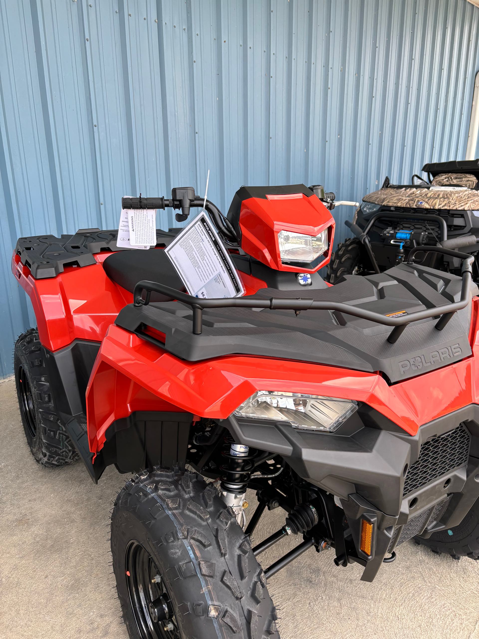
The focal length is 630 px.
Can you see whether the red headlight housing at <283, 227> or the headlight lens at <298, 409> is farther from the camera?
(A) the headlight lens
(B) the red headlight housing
(B)
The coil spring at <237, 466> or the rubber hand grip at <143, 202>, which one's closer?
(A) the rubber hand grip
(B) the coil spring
(B)
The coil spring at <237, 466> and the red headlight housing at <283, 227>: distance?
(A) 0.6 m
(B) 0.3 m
(A)
